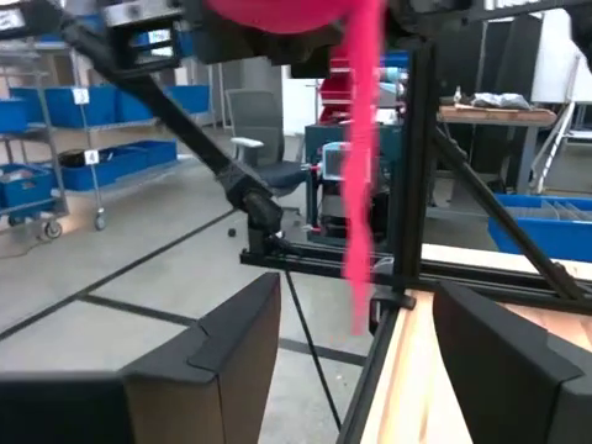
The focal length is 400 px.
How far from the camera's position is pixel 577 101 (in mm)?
3816

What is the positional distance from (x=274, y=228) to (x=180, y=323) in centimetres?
150.8

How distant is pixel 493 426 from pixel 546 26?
473.3cm

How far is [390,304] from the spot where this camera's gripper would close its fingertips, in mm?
459

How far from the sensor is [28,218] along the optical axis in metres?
3.040

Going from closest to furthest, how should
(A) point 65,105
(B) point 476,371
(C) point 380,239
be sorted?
(B) point 476,371 < (C) point 380,239 < (A) point 65,105

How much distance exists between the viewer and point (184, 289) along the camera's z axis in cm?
232.8

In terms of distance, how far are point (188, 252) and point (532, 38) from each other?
356.6 centimetres

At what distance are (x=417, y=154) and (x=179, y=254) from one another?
2467mm

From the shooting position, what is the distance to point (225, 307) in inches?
3.25

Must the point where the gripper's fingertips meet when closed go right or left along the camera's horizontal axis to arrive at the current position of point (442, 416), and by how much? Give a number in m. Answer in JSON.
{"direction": "right", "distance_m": 0.118}

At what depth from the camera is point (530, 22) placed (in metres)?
3.455

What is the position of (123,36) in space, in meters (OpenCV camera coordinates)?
(-0.088, -0.095, 0.210)

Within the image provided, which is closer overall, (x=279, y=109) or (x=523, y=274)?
(x=523, y=274)

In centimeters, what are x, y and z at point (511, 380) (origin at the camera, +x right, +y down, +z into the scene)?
(3.8, 2.8, 6.7)

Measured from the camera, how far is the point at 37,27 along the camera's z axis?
0.479 m

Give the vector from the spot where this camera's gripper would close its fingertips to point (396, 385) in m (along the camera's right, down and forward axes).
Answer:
(0.085, 0.148, 0.290)

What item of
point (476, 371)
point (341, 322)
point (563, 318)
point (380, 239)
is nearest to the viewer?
point (476, 371)

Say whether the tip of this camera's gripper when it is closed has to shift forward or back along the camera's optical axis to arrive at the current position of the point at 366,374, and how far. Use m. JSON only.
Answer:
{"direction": "forward", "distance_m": 0.307}

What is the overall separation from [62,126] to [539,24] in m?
4.119

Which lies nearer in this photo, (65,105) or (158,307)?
(158,307)

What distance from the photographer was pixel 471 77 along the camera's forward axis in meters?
3.742

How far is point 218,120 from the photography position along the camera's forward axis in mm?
4473

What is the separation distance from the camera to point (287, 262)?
653 millimetres

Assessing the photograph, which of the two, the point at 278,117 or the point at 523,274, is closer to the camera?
the point at 523,274

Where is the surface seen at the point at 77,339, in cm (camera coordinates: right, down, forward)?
(-100.5, 54.4, 188.9)

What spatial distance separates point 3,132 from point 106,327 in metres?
1.642
